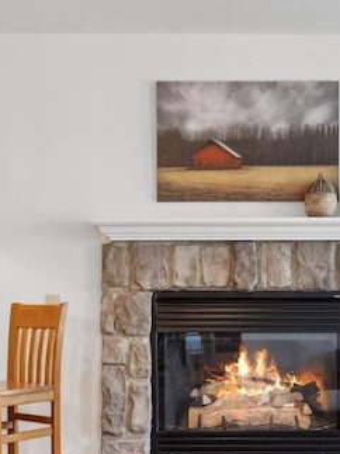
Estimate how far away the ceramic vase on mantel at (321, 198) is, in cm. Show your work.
Edges: (321, 173), (321, 217)
True size ≈ 20.6 cm
Apparent size = 217 - 173 = 44 px
Focal length ≈ 740 px
Depth = focal length * true size / apparent size = 740 * 20.6 / 44 = 346.5 cm
